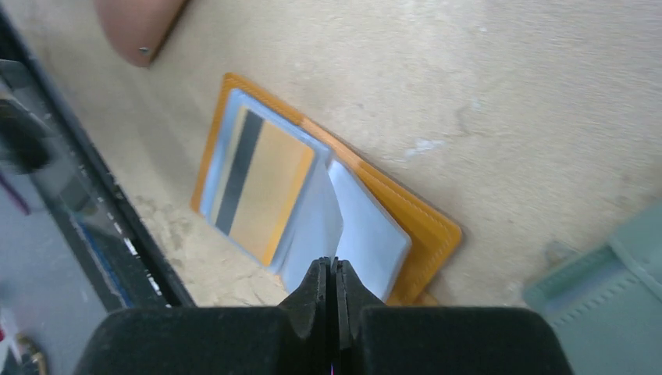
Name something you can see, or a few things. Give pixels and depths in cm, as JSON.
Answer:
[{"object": "grey-green wallet", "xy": [601, 288], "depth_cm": 10.8}, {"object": "orange-yellow credit card", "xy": [265, 187], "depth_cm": 19.9}]

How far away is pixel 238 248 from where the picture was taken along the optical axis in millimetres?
225

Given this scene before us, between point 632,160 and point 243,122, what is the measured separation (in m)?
0.18

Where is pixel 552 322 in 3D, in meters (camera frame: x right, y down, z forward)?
(0.075, 0.045, 0.116)

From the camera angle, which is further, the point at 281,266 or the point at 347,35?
the point at 281,266

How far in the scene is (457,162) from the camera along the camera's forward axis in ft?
0.49

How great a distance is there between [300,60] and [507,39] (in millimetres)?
99

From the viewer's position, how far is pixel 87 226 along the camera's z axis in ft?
1.16

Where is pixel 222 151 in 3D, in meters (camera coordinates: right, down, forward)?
(-0.072, -0.025, 0.212)

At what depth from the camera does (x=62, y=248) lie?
40.0cm

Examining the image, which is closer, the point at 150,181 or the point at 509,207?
the point at 509,207

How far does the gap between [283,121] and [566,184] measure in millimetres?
134

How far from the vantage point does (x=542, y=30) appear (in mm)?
122

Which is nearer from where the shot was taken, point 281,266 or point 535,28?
point 535,28

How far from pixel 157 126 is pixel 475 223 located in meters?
0.23

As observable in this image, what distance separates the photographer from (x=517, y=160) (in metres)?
0.14

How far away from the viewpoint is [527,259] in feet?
0.47

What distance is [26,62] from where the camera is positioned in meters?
0.35
